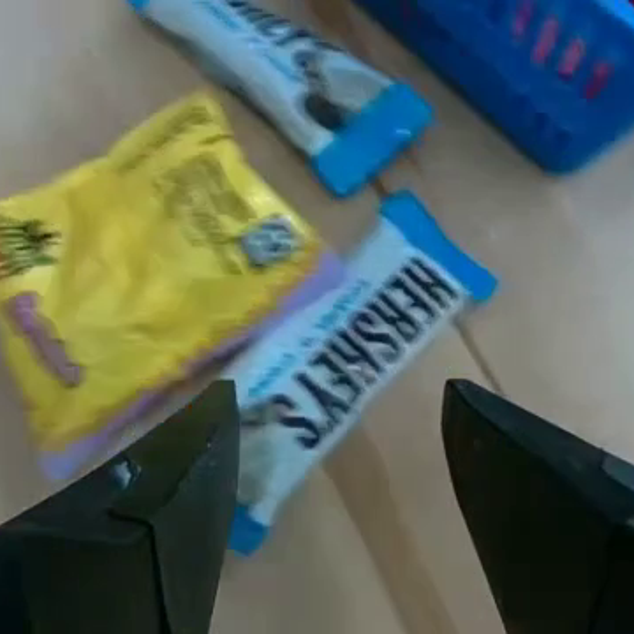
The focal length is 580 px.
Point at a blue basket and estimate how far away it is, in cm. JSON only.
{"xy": [569, 67], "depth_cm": 12.0}
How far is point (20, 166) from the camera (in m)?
0.156
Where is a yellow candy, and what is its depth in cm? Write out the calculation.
Pixel: (141, 256)
Edges: (2, 343), (264, 183)
Size in the image = sqrt((264 - 2)**2 + (343 - 183)**2) = 307 px
Physical size ~ 6.7 cm
Depth = focal length * physical size / size in the image = 580 * 6.7 / 307 = 12.7 cm
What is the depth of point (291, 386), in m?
0.123
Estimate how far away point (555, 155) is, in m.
0.146
